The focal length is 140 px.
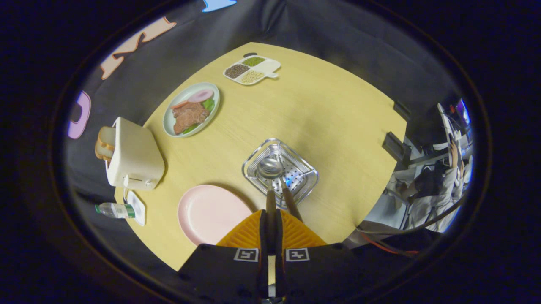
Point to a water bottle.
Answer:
(114,210)

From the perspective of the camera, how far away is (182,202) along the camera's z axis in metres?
0.248

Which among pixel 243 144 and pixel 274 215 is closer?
pixel 274 215

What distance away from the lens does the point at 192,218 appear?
0.834 feet

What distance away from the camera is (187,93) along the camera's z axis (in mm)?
342

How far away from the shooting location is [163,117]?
308 millimetres

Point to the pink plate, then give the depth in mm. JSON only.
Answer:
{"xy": [209, 213], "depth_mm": 260}

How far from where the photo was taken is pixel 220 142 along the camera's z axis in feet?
1.011

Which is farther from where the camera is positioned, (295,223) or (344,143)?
(344,143)

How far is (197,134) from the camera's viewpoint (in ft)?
1.043

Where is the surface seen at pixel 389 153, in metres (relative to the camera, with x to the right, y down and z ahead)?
(0.306, -0.012, 0.273)

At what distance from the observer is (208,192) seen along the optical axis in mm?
267

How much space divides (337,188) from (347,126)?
0.558 feet

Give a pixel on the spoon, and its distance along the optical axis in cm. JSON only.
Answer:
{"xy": [269, 168], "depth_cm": 22.9}

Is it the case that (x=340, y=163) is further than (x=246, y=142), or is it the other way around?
(x=246, y=142)

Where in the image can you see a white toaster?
[134,157]

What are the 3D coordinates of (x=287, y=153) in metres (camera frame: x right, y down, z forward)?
(0.028, -0.009, 0.281)

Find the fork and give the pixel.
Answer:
[290, 202]

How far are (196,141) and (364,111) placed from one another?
1.510 feet

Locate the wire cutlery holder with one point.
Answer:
(304, 166)

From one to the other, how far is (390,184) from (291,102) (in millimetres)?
910

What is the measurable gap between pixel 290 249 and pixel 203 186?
0.808ft

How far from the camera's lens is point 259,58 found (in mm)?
365
